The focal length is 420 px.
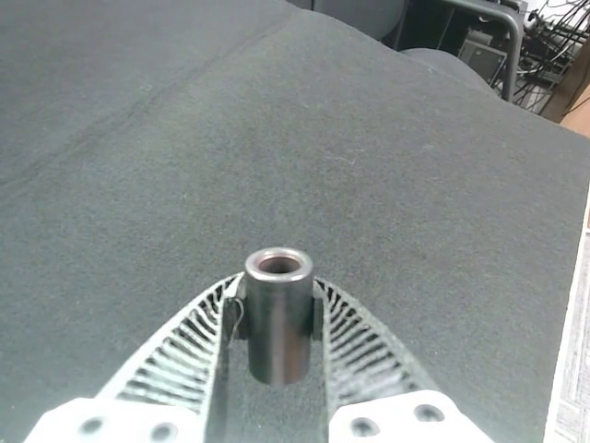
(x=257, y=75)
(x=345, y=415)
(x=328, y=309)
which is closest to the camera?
(x=345, y=415)

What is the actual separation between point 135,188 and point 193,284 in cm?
7.7

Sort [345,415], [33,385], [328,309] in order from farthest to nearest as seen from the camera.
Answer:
[33,385] → [328,309] → [345,415]

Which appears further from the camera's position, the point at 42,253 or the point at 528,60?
the point at 528,60

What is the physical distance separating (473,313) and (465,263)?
34mm

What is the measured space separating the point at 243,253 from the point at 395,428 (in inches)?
6.83

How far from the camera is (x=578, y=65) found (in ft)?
4.894

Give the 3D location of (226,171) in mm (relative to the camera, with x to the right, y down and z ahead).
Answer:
(-43, -30, 280)

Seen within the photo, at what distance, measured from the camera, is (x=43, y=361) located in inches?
7.41

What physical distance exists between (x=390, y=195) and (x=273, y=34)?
215mm

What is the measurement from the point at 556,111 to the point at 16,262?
1806mm

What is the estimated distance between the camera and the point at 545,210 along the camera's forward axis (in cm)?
30.2

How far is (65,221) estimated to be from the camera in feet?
0.772

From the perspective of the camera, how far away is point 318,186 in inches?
11.17

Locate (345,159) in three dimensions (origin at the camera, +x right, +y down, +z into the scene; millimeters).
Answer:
(40, -41, 305)

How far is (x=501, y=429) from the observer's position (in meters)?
0.199

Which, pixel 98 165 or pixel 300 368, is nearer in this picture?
pixel 300 368

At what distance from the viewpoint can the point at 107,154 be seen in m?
0.272

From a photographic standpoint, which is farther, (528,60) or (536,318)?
(528,60)

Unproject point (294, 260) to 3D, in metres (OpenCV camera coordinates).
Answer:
(0.001, 0.013, 0.123)

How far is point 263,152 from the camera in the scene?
0.975ft

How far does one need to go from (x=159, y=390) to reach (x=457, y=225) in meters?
0.240

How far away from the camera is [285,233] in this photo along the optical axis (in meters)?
0.255
